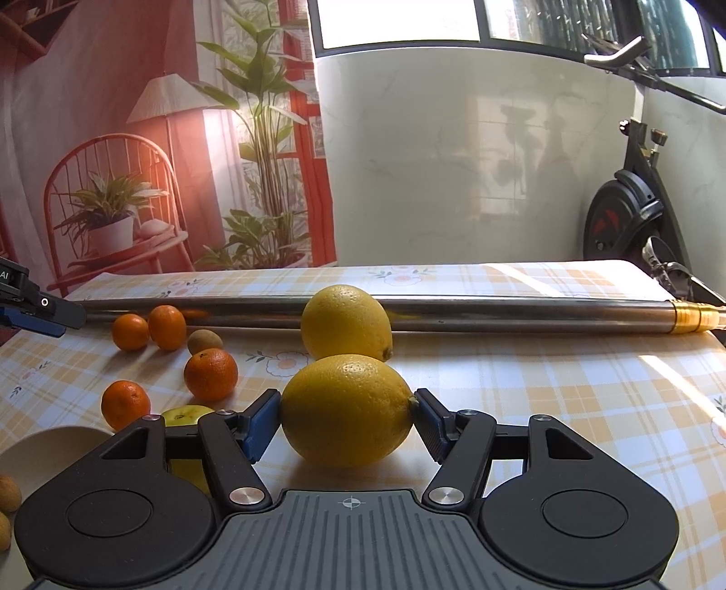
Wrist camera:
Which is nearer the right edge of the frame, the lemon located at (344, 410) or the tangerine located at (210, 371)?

the lemon

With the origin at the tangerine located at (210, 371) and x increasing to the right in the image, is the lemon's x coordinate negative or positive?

positive

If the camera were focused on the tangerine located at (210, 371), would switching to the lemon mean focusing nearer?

yes

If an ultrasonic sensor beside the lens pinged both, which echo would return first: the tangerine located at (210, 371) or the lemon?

the lemon

